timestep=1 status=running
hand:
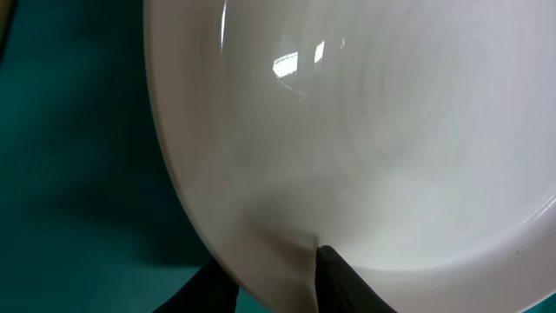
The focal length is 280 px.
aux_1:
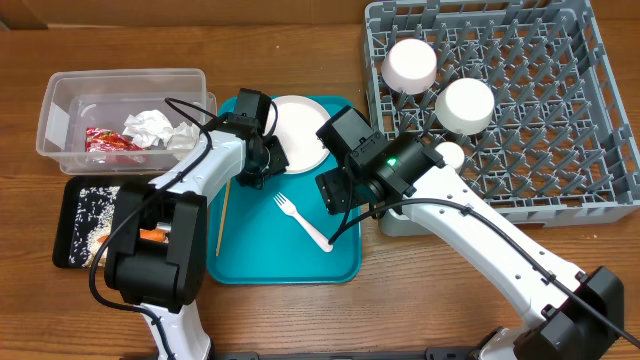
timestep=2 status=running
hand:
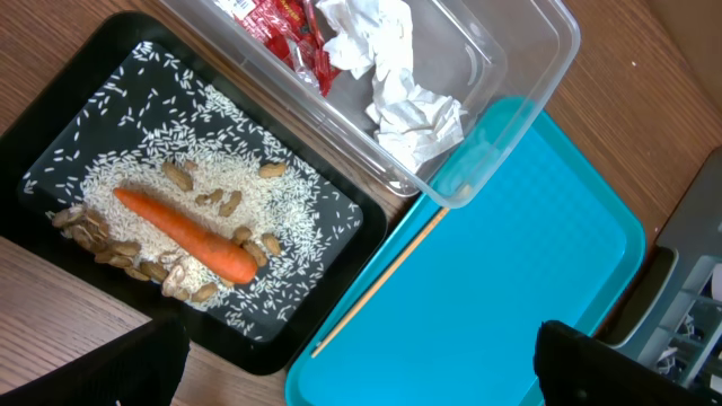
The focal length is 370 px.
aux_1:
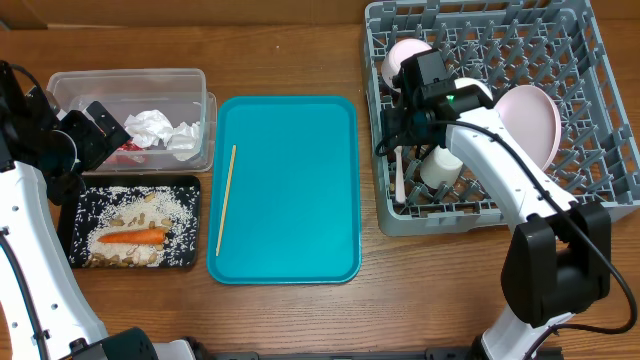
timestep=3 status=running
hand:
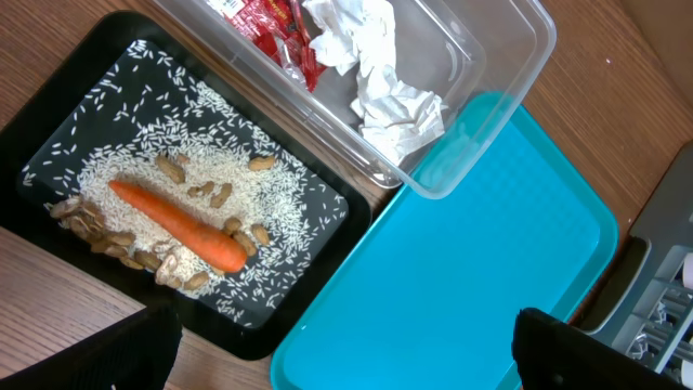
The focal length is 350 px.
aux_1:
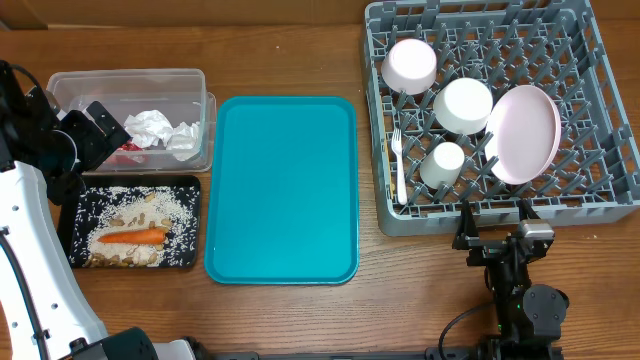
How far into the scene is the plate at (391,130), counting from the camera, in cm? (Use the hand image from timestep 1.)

~8.6 centimeters

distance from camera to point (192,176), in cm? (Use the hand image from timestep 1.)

~7.3 centimeters

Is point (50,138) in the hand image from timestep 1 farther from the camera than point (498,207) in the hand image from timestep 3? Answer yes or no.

no

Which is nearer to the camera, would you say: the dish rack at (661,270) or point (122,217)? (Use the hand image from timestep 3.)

point (122,217)

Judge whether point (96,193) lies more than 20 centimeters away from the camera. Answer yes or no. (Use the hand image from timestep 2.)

yes

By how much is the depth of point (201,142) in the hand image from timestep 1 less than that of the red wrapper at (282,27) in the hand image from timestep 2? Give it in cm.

23.2 centimeters

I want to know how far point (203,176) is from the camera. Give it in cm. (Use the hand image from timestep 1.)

~7.5 centimeters

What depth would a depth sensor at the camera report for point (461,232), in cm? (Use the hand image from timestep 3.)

~41.1 centimeters

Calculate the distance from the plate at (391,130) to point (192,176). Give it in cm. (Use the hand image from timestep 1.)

~6.0 centimeters

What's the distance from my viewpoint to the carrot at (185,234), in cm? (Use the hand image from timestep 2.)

~30.0 centimeters

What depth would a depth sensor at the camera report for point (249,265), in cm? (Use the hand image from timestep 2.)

~32.0 centimeters

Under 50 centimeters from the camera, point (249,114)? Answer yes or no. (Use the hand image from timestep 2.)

yes

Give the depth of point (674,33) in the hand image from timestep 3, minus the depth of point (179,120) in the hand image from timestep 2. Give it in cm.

12.7 centimeters

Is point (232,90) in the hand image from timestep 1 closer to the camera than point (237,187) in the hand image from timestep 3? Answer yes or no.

yes

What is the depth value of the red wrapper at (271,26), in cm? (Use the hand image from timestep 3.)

~30.5 centimeters

